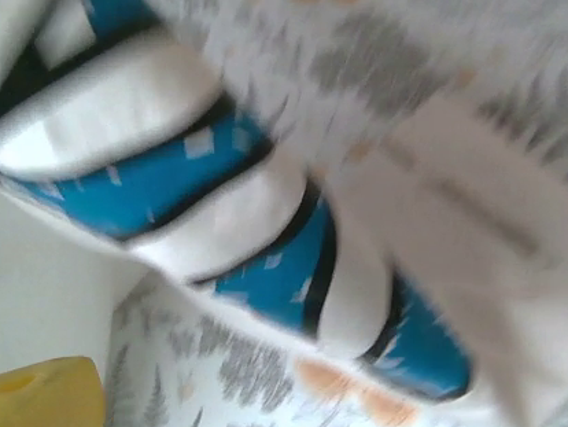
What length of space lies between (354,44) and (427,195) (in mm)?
152

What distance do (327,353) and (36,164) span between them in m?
0.116

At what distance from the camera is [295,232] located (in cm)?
16.2

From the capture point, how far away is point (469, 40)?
1.270ft

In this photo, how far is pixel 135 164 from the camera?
5.34 inches

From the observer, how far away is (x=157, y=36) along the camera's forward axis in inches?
4.98

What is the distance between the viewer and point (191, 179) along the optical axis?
141 mm

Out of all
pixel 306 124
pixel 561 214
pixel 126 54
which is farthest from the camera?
pixel 306 124

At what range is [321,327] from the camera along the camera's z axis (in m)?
0.182

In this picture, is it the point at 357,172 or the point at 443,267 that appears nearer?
the point at 443,267

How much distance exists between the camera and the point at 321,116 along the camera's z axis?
0.401m

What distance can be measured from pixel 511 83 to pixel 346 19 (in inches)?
5.96

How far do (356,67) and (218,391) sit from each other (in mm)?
252

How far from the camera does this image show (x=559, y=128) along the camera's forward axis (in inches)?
13.10

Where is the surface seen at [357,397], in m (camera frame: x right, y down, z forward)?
(0.042, 0.103, 0.306)

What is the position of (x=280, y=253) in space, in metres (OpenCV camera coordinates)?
(-0.001, 0.012, 0.163)

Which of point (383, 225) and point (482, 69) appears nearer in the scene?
point (383, 225)

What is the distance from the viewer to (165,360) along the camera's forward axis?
357mm

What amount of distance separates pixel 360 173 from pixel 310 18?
0.165 m

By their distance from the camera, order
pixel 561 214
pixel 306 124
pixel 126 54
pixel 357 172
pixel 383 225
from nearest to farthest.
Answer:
pixel 126 54 < pixel 561 214 < pixel 383 225 < pixel 357 172 < pixel 306 124

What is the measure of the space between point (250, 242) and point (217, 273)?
0.015 meters

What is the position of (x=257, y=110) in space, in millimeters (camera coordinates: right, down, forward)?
(-21, -82, 426)

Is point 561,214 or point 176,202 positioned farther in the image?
point 561,214
